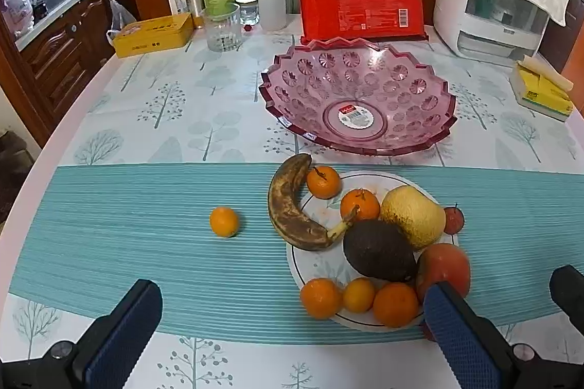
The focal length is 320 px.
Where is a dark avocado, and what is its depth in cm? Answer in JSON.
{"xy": [375, 249], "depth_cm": 28.9}
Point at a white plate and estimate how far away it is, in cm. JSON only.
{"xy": [317, 264], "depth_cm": 33.4}
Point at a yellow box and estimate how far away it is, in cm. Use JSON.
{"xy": [540, 92], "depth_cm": 45.8}
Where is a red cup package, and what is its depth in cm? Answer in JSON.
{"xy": [361, 0], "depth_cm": 53.8}
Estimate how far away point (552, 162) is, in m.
0.41
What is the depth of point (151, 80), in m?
0.56
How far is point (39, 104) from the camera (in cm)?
102.1
